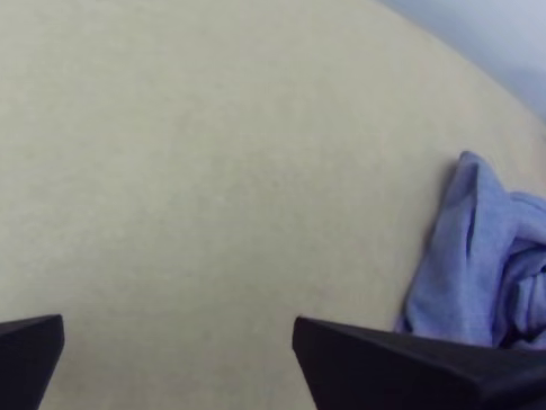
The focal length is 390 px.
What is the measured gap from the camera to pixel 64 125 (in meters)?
0.171

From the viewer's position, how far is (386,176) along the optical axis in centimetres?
26.4

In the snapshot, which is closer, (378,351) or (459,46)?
(378,351)

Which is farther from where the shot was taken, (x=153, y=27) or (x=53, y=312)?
(x=153, y=27)

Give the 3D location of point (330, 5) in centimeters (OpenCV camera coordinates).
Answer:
(6.2, -18.2, 32.4)

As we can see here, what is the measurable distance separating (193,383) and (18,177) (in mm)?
126

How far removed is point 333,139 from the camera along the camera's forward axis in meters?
0.252

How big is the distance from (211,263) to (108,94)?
0.346ft

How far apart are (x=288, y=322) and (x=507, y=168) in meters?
0.335

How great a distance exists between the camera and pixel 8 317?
129mm

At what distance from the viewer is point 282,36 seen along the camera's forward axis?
271 mm

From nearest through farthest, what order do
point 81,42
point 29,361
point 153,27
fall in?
point 29,361 → point 81,42 → point 153,27

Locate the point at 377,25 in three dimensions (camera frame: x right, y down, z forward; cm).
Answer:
(11.3, -17.6, 35.0)

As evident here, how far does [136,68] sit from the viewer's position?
20.4cm

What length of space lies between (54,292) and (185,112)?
11.8 centimetres

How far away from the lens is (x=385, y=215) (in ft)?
0.816

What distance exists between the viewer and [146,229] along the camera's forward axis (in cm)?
17.3

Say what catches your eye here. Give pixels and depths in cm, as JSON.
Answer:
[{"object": "rumpled shirt", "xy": [468, 266], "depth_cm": 23.5}]
